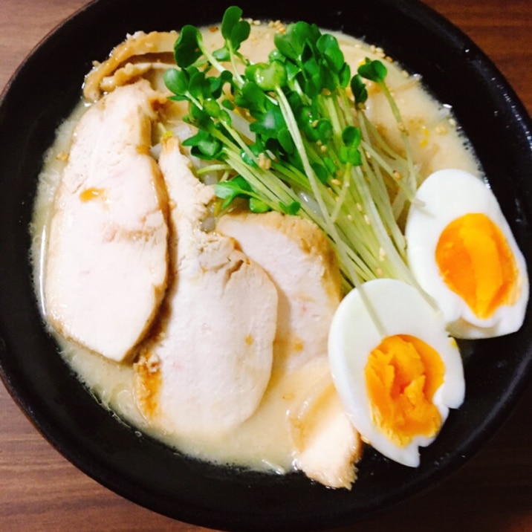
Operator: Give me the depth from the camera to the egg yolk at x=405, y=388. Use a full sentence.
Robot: The scene depth at the egg yolk at x=405, y=388 is 25.1 centimeters.
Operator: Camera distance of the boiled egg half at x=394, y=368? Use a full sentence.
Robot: The scene depth at the boiled egg half at x=394, y=368 is 24.9 centimeters.
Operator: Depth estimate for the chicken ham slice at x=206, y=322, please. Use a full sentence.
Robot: Seen from the camera, the chicken ham slice at x=206, y=322 lies at a depth of 26.0 centimeters.
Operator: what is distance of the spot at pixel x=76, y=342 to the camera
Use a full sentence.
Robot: The spot at pixel x=76, y=342 lies at roughly 26.7 centimeters from the camera.
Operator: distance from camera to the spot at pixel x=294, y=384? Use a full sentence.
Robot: Measured from the camera, the spot at pixel x=294, y=384 is 26.7 centimeters away.
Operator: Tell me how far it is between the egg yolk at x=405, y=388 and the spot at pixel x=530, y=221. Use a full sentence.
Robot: The straight-line distance between the egg yolk at x=405, y=388 and the spot at pixel x=530, y=221 is 6.9 centimeters.
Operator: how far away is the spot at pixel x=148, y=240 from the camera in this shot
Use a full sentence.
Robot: Looking through the camera, the spot at pixel x=148, y=240 is about 26.0 centimeters away.
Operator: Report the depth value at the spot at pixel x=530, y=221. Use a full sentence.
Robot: The depth of the spot at pixel x=530, y=221 is 27.0 centimeters.
